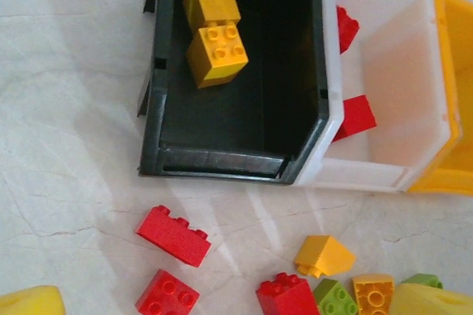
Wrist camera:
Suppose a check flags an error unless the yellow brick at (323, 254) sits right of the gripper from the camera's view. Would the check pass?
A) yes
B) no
A)
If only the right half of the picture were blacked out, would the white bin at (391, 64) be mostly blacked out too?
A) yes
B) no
A)
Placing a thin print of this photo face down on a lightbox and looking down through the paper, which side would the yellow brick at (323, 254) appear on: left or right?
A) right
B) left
B)
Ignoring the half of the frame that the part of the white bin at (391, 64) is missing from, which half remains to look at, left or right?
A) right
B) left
A)
